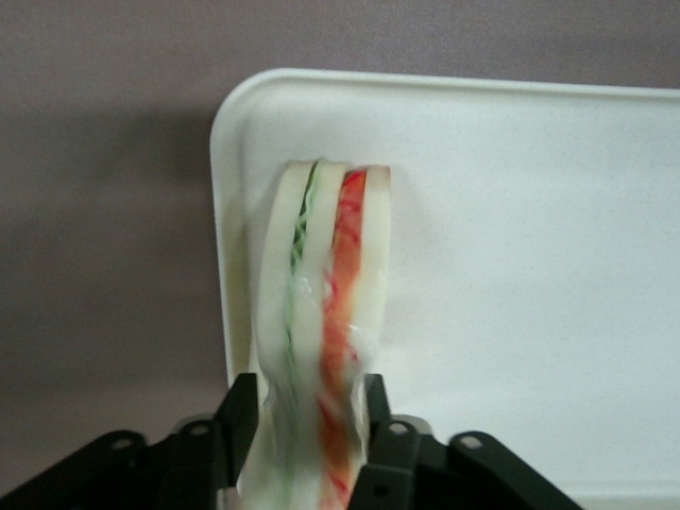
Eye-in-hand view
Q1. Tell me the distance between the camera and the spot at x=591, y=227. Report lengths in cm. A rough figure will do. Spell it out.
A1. Twenty-one centimetres.

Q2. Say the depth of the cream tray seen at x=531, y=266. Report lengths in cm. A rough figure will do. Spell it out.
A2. Twenty-two centimetres.

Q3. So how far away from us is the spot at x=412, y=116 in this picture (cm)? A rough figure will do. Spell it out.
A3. Nineteen centimetres.

